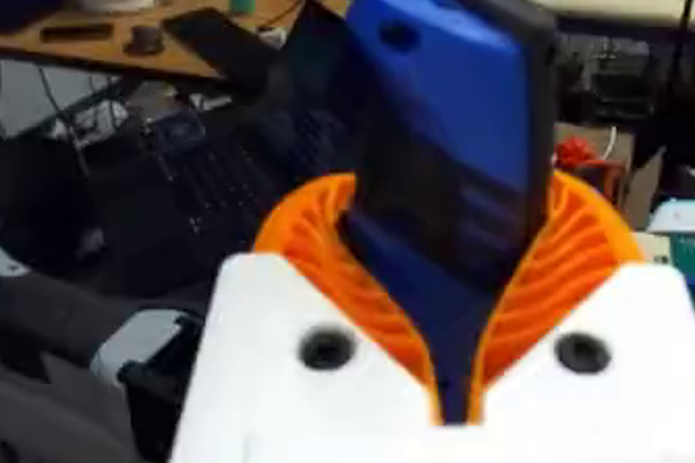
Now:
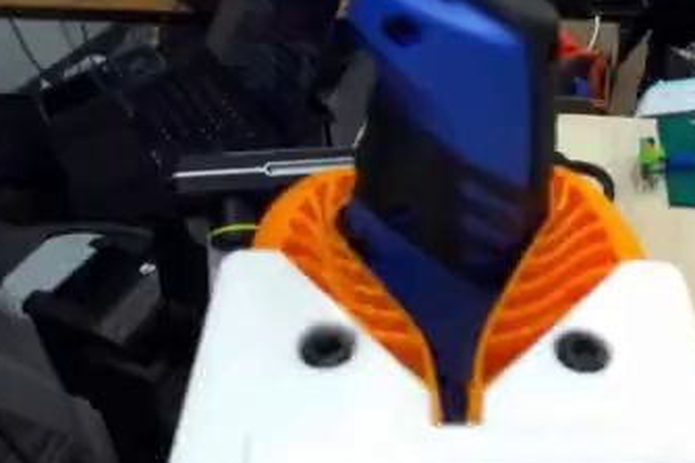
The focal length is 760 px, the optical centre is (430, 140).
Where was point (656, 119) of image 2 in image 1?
[668, 237]
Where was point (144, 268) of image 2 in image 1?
hidden
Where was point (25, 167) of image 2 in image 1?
[38, 208]
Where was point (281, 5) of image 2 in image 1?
[327, 93]
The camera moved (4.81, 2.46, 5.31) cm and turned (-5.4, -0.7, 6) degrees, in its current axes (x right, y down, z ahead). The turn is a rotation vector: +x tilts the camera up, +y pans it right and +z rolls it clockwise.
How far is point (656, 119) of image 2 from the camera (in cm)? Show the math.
Match in image 1: (668, 237)
Lens distortion: small
Corrected for the turn = (668, 237) rotated by (5.4, 0.7, -6) degrees = (682, 139)
Parallax in x = 682 - 656 = 26 px
Pixels from centre = 682 - 430 = 252 px
Depth = (focal length * move right - pixels from centre * move ahead) / parallax = (760 * 4.81 - 252 * 5.31) / 26 = (3655.6 - 1338.12) / 26 = 2317.48 / 26 = 89.1 cm
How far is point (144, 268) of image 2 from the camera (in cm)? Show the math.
Match in image 1: hidden, so can't triangulate
Depth by eye ~ 39.5 cm
